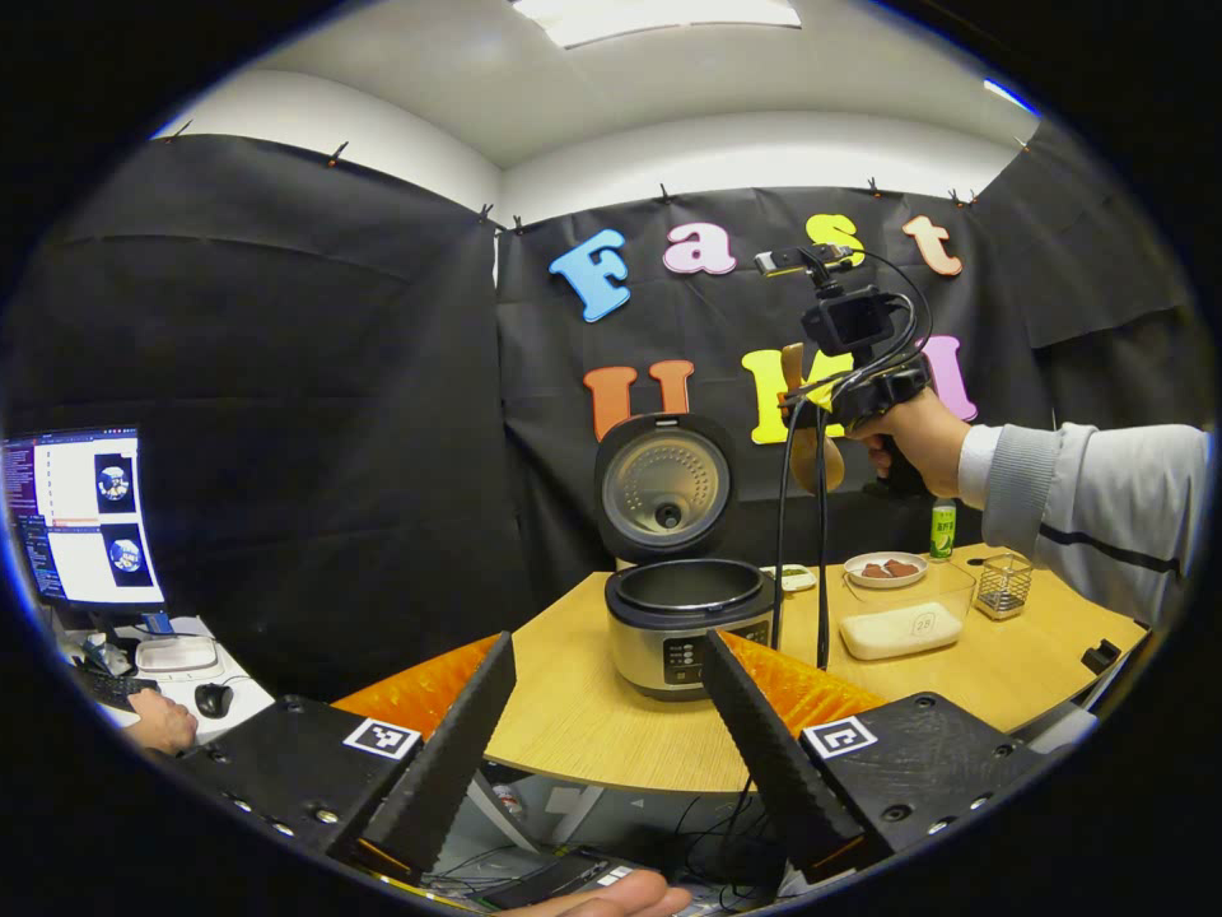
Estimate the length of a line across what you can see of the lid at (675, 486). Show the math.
Real size ≈ 20.8 cm
Edge pixels: (594, 491), (733, 483)
Size in the image = √((733 - 594)² + (491 - 483)²) = 139 px
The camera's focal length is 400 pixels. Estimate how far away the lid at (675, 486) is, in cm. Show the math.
Distance from the camera = focal length · real size / size in the image = 400 · 20.8 / 139 = 59.9 cm
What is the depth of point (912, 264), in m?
0.90
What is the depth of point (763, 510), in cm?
106.6
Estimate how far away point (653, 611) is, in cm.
44.1
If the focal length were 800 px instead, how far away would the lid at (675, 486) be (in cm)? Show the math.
Distance from the camera = focal length · real size / size in the image = 800 · 20.8 / 139 = 119.7 cm
